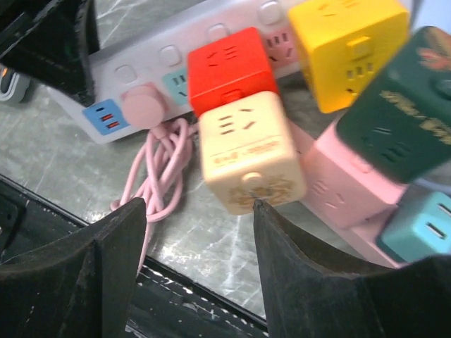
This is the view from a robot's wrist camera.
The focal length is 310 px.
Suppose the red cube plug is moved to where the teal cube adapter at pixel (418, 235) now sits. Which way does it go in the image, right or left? right
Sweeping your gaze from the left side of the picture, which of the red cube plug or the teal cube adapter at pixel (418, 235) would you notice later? the teal cube adapter
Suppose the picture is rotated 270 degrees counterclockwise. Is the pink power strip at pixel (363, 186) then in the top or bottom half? bottom
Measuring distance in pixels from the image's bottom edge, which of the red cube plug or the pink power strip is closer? the pink power strip
